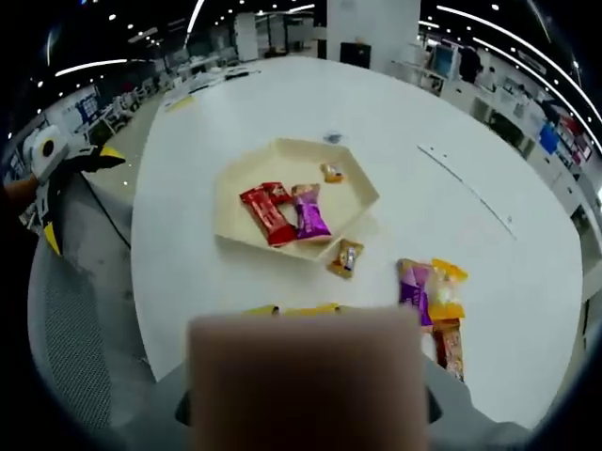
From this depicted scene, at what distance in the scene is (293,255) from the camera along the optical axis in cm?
18.4

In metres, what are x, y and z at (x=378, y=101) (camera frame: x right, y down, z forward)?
(0.228, -0.376, 0.512)

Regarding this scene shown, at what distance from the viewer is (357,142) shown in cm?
35.5

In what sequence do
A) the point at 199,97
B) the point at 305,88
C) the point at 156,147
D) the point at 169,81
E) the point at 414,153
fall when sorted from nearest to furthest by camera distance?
1. the point at 414,153
2. the point at 156,147
3. the point at 305,88
4. the point at 199,97
5. the point at 169,81

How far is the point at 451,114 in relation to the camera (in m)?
0.525

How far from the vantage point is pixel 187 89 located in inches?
30.55

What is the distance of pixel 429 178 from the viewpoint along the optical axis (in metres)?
0.295

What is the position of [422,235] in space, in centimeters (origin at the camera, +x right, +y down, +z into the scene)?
(15.2, 1.7, 22.8)

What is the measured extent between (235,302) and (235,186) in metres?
0.165

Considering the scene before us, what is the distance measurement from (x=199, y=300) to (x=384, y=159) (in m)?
0.353

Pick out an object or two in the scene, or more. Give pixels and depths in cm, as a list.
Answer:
- yellow packet (447, 289): 16.6 cm
- cream hexagonal tray (246, 169): 28.7 cm
- purple packet (310, 214): 22.4 cm
- small orange sweet (331, 173): 27.8 cm
- red packet (265, 211): 23.3 cm
- orange-red bar (450, 345): 13.4 cm

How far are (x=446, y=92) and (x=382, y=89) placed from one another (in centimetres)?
162.2

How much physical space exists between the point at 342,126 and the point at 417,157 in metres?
0.173

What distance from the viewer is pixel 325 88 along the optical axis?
0.581 m

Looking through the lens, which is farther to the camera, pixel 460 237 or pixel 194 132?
pixel 194 132

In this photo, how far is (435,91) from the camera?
290.5cm

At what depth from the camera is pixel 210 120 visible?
46.1 centimetres

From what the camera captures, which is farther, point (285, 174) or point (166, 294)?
point (285, 174)
